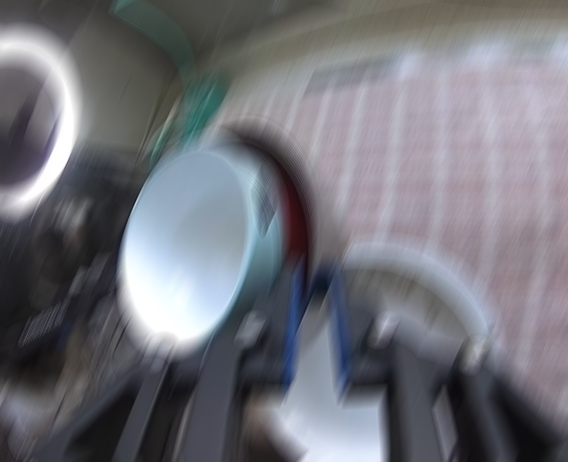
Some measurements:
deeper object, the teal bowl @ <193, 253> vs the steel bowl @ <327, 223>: teal bowl
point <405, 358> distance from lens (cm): 7
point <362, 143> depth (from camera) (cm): 29
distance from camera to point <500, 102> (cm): 21
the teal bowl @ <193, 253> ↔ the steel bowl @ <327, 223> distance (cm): 9
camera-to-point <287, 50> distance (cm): 47
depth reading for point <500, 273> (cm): 19
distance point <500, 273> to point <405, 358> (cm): 18
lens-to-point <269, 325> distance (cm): 9
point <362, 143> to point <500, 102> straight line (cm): 15
